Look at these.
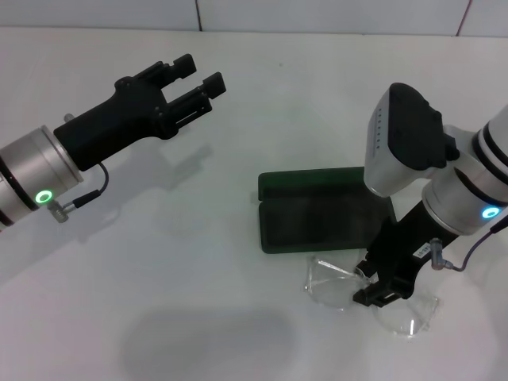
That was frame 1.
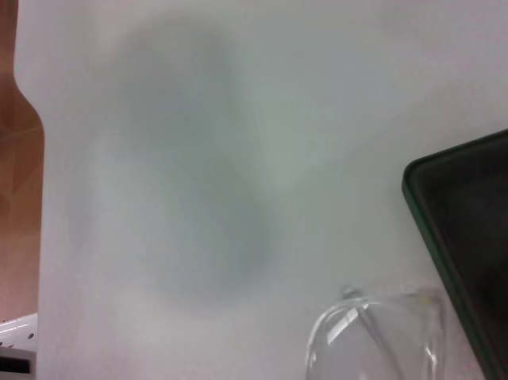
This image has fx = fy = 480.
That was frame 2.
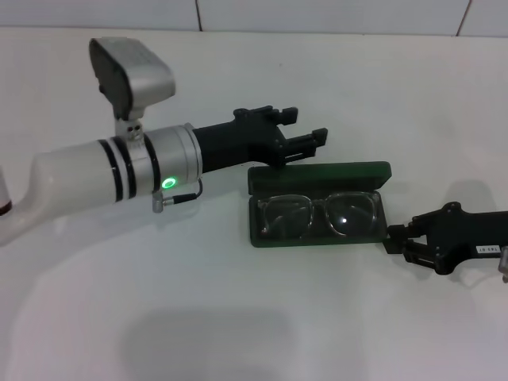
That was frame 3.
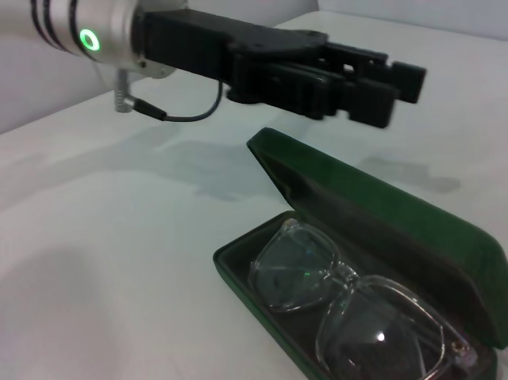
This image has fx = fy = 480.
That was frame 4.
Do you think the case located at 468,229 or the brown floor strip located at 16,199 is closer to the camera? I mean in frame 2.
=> The case
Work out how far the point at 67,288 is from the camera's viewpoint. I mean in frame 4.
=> 345 mm
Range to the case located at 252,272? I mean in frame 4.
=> 288 mm
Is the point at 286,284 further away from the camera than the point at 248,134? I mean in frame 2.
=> No
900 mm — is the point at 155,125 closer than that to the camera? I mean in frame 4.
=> Yes
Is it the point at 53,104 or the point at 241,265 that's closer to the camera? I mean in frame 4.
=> The point at 241,265
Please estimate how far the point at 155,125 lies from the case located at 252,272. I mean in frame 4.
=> 336 mm
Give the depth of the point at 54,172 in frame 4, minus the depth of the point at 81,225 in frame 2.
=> 269 mm
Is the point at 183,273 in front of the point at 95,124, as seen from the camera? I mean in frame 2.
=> Yes
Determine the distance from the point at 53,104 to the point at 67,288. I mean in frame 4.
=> 415 mm
